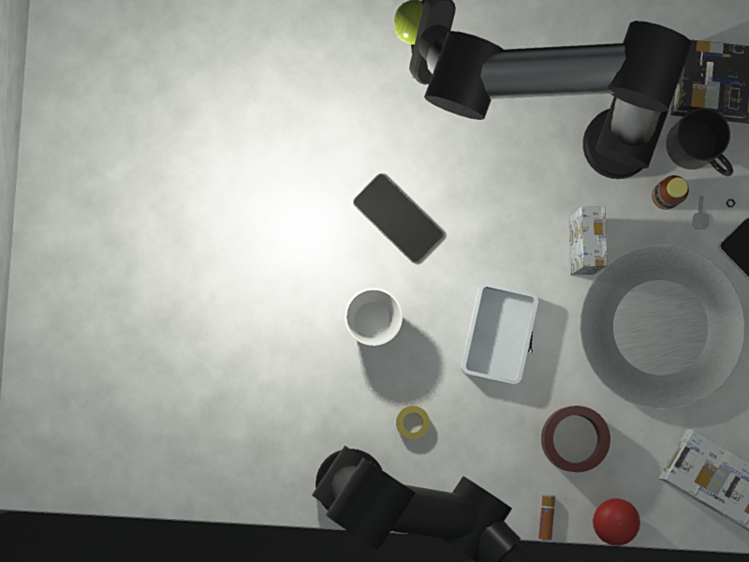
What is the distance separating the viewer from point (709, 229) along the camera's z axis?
3190 millimetres

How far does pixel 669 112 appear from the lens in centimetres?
320.3

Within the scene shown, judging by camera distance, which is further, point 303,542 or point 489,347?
point 303,542

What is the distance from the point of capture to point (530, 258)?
10.433ft

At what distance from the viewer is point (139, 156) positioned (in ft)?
10.428

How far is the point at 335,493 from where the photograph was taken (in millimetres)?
2880

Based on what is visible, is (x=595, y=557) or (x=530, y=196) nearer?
(x=530, y=196)

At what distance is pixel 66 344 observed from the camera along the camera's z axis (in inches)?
124.11

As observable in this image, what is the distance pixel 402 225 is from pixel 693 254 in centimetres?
46.8

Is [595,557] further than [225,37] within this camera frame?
Yes

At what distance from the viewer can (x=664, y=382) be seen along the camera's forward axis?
10.373 ft

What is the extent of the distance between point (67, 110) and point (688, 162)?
99.7cm

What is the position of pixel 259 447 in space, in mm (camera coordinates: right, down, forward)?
(-183, 265, 3147)

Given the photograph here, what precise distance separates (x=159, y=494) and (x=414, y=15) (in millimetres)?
881

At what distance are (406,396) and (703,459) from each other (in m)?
0.478

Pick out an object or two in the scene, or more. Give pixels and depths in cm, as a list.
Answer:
- mug (699, 140): 319.7 cm

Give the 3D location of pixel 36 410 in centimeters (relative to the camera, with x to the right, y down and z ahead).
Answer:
(-53.8, 20.6, 314.3)

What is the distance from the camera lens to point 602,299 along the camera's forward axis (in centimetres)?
316.4
